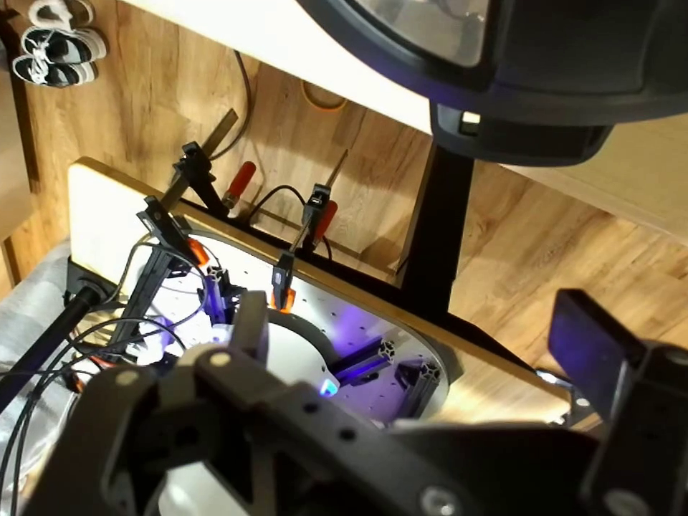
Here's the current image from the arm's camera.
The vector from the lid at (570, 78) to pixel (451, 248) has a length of 65.6 cm.
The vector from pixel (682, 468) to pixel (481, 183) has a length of 143.4 cm.
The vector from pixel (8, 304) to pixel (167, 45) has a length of 85.1 cm.
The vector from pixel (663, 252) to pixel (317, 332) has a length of 118.6 cm.
